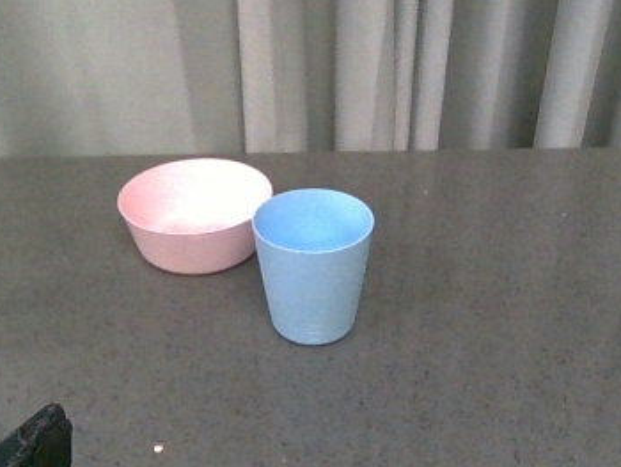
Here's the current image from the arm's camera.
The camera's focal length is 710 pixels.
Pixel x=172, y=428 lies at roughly 402 mm from the camera.
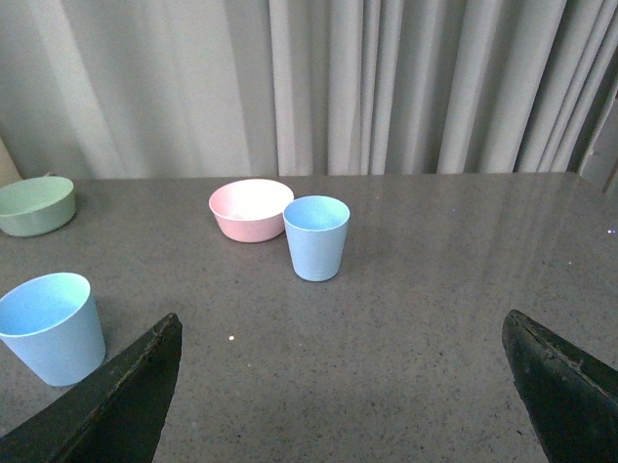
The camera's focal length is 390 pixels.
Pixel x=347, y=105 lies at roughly 637 mm from the camera.
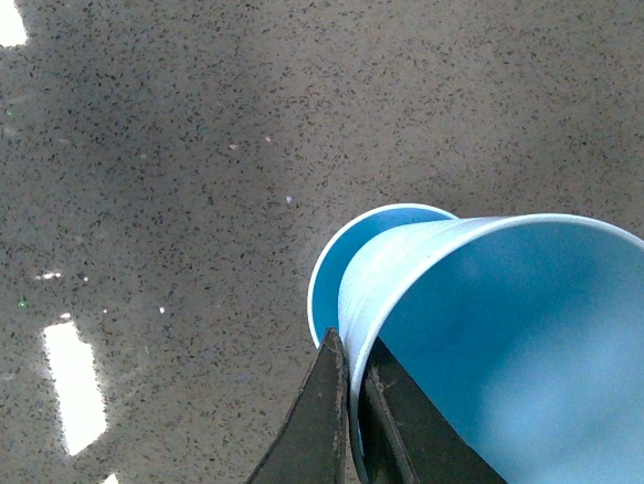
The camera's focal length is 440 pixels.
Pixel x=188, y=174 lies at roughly 233 mm from the camera.
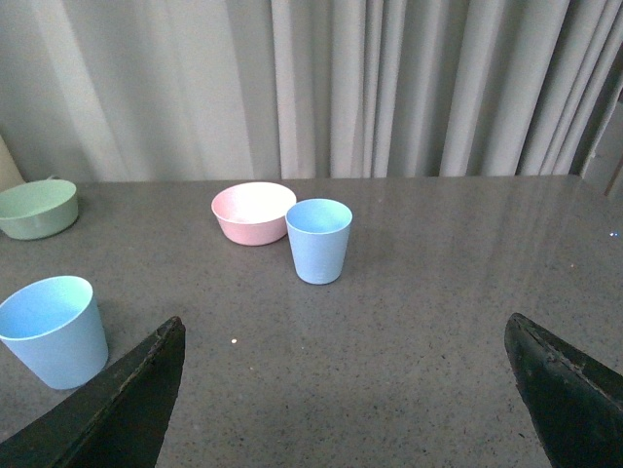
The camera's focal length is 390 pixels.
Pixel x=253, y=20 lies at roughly 571 mm from the camera.
